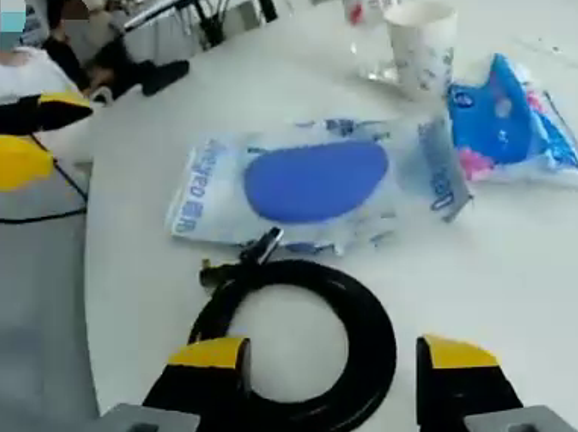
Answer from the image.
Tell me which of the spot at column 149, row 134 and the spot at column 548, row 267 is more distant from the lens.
the spot at column 149, row 134
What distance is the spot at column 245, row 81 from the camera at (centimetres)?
40.8 cm
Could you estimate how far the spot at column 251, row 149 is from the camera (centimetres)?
27.0 cm
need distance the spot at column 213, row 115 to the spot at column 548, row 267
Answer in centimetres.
36.2 cm
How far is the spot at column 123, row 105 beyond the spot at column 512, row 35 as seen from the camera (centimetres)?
21.8 cm
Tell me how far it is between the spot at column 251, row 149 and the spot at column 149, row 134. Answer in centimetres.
20.6 cm
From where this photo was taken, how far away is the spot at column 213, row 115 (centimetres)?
36.4 cm
